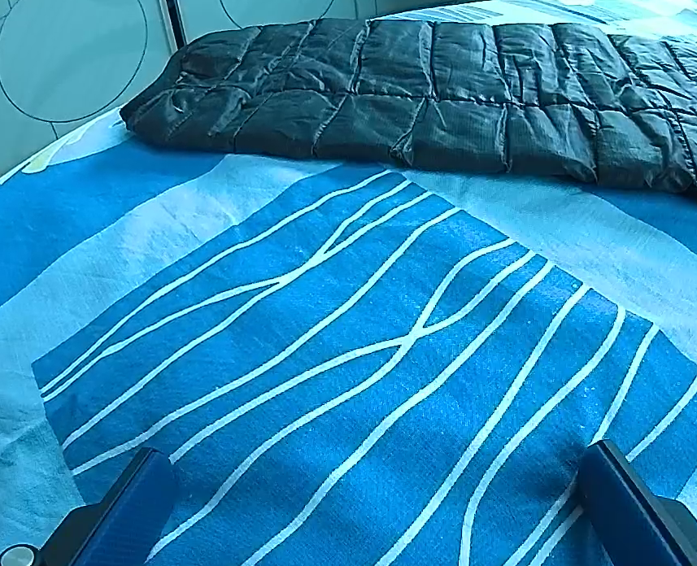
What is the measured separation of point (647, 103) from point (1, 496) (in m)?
0.267

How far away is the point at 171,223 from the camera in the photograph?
0.547 feet

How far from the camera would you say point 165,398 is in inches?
4.55

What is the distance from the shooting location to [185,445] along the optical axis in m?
0.106

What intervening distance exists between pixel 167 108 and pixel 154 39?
4.713ft

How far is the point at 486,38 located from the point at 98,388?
25.1cm

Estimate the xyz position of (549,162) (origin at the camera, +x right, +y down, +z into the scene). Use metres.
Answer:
(0.069, -0.043, 0.161)

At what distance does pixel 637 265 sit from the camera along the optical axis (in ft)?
0.438

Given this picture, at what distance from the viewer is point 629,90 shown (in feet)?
0.622

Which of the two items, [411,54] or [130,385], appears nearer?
[130,385]

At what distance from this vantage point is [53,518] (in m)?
0.093

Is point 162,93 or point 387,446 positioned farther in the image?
point 162,93

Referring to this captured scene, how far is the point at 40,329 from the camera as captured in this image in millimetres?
137

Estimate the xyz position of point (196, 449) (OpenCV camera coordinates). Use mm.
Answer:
(-35, 37, 105)

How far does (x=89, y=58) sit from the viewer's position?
1.259m

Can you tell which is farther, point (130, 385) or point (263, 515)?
point (130, 385)

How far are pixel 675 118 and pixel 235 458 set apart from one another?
0.202 m

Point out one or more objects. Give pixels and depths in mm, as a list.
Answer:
- bedsheet (369, 386): 113 mm
